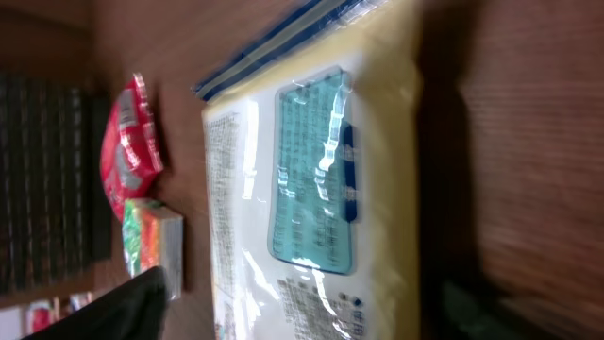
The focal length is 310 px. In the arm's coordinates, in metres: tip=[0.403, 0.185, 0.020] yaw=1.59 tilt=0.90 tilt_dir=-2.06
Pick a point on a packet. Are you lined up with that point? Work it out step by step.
Packet: at (309, 122)
Going straight down, the gripper lands at: (308, 278)
Error right in the image ≈ -0.001 m
Error up in the image ≈ 0.050 m
Image right, in the arm's axes = (cos(yaw), sin(yaw)) = (cos(1.59), sin(1.59)) = (-0.019, 1.000)
Image up, in the arm's axes = (-sin(yaw), cos(yaw)) = (-1.000, -0.019)
Move = error right × image right + error up × image up = -0.001 × (-0.019, 1.000) + 0.050 × (-1.000, -0.019) = (-0.050, -0.002) m
New position = tip + move = (0.403, 0.185) + (-0.050, -0.002) = (0.353, 0.183) m
Length of the move = √((-0.050)² + (-0.002)²) = 0.050 m
Lined up (within 0.02 m)? 0.050 ≥ 0.02, so no
